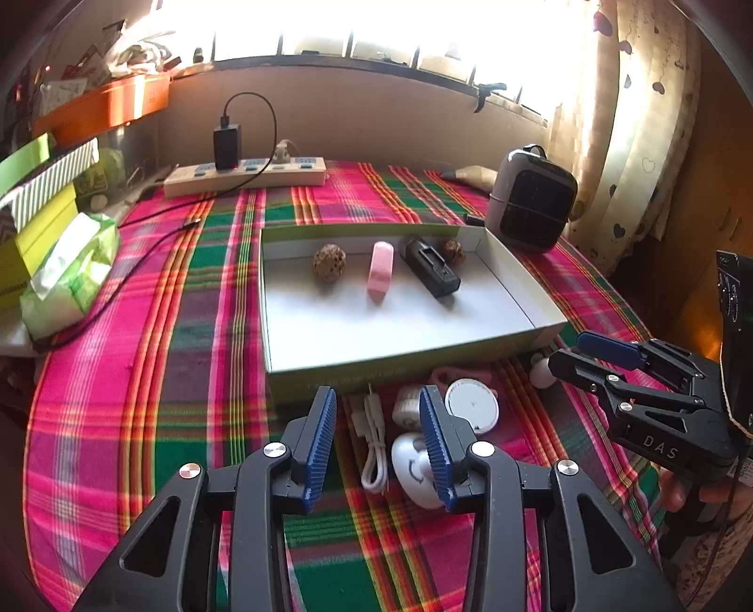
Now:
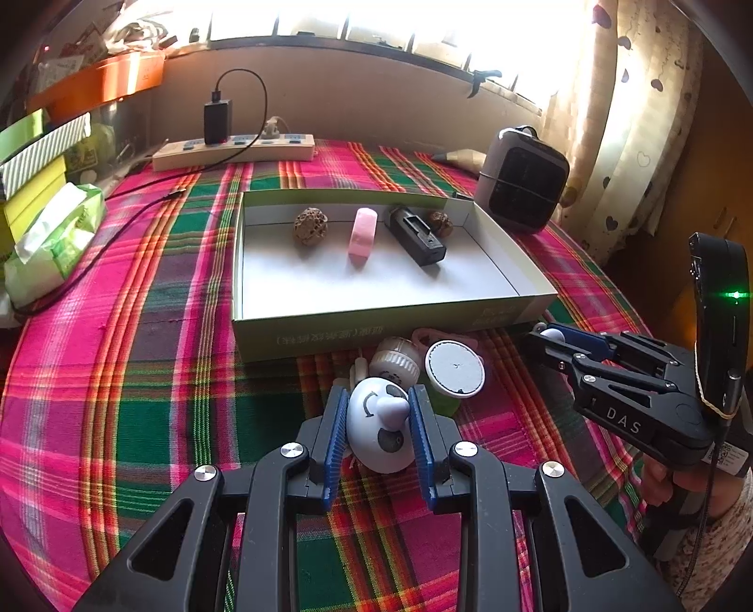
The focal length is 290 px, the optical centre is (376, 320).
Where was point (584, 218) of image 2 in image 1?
[592, 228]
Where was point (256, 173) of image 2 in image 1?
[269, 200]
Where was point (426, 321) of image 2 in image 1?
[443, 359]
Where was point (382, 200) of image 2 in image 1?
[398, 232]
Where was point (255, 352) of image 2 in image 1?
[287, 396]
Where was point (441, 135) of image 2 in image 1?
[449, 152]
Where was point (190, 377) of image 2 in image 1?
[224, 418]
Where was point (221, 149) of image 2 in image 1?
[233, 176]
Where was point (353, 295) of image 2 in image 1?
[374, 333]
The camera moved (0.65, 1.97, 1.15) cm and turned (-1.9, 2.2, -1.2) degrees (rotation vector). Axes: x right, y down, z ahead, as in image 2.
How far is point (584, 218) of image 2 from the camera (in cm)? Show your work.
Match in image 1: (592, 228)
Lens distortion: too large to triangulate
Estimated depth ≈ 72.7 cm
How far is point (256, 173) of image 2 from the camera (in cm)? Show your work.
Match in image 1: (269, 200)
Lens distortion: too large to triangulate
Estimated depth ≈ 31.8 cm
